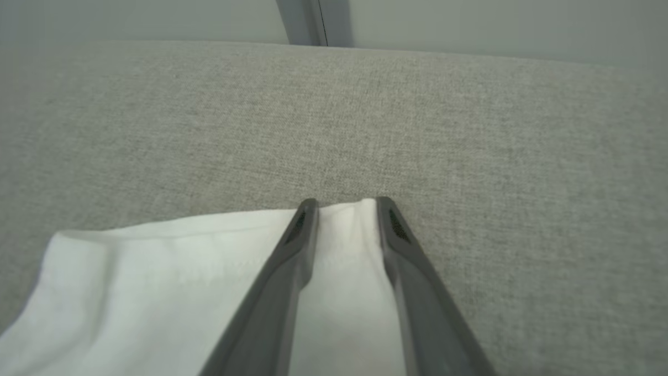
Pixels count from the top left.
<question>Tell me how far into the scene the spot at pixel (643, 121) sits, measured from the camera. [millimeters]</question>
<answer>112 millimeters</answer>
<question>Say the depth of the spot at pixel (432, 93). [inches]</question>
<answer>5.0 inches</answer>
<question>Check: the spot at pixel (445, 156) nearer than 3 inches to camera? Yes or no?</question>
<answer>No</answer>
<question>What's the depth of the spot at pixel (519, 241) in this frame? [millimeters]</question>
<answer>95 millimeters</answer>
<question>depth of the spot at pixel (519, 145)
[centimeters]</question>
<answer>11.1 centimeters</answer>
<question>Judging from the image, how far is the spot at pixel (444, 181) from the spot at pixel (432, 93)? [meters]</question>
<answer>0.048 meters</answer>
